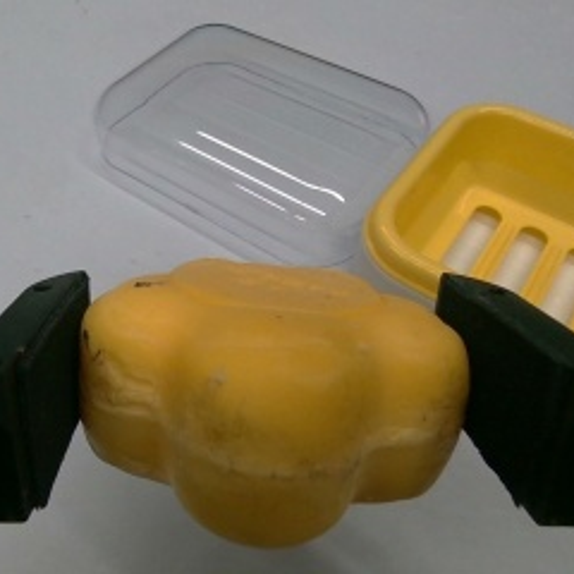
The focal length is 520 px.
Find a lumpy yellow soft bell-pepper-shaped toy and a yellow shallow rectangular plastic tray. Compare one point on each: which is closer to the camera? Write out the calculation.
Lumpy yellow soft bell-pepper-shaped toy: pixel (276, 379), depth ≈ 6.6 cm
Yellow shallow rectangular plastic tray: pixel (524, 206), depth ≈ 19.8 cm
Depths: 6.6 < 19.8
Closer to the camera: lumpy yellow soft bell-pepper-shaped toy
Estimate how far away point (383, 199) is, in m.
0.168
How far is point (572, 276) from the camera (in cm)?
18.3
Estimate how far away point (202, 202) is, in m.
0.219
